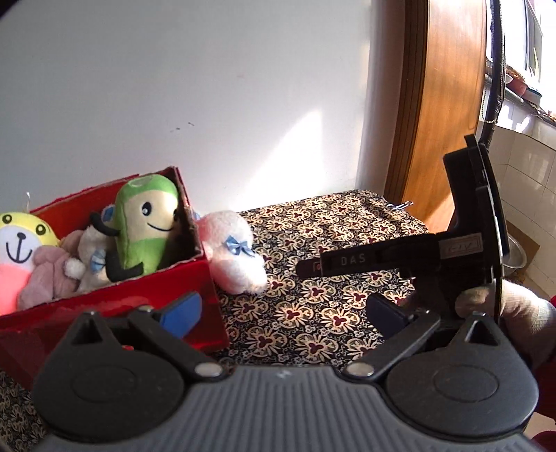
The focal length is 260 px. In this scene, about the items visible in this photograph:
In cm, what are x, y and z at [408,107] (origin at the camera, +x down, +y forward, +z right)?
(-27.4, 47.9, 26.8)

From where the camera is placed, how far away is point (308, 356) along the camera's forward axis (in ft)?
0.823

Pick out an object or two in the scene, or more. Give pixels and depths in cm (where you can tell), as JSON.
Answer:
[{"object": "red box", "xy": [181, 289]}, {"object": "white bear", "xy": [236, 257], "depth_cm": 31.1}, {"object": "yellow plush", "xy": [21, 243]}]

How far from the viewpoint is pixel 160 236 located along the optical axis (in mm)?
218

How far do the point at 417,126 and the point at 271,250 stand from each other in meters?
0.408

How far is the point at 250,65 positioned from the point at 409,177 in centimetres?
41.9

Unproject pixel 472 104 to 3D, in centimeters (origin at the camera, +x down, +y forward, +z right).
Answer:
(-34.8, 50.5, 50.7)

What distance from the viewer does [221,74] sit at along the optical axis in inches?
13.68

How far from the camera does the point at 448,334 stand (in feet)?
0.253

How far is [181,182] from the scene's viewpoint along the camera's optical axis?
0.274 m

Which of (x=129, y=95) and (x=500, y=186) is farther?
(x=500, y=186)

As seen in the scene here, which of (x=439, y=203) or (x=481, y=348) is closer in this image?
(x=481, y=348)

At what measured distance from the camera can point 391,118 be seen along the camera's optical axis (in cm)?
51.7

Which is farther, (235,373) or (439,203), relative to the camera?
(439,203)

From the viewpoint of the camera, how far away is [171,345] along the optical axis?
0.069 metres

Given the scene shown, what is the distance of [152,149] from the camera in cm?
36.6

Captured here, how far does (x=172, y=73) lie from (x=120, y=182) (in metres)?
0.184

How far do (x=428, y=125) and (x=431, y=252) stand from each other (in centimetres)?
47.8
